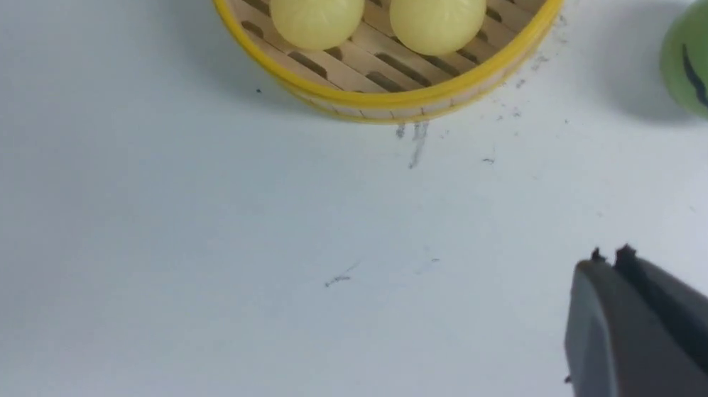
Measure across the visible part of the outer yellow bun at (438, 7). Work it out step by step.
Actual size: about 5.6 cm
Opposite edges: (390, 7), (486, 7)
Size in the image = 486 - 390 = 96 px
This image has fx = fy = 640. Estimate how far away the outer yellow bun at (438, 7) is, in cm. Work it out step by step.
Distance = focal length * actual size / size in the image = 640 * 5.6 / 96 = 37.3 cm
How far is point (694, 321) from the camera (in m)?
0.090
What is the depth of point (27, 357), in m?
0.441
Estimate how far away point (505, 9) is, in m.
0.396
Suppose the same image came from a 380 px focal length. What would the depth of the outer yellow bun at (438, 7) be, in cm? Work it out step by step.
Distance = focal length * actual size / size in the image = 380 * 5.6 / 96 = 22.2 cm
